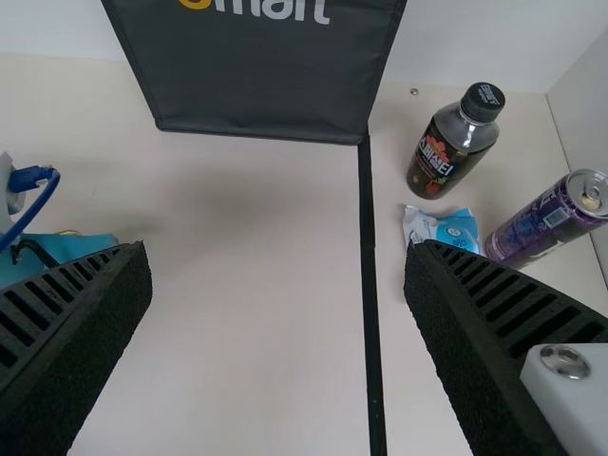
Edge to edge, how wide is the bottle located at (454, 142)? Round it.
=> 3 inches
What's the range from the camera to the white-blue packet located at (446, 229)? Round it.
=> 17 inches
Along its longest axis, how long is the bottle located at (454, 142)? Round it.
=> 6 inches
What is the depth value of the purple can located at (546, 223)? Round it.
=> 15 inches
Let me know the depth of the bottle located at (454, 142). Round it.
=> 16 inches
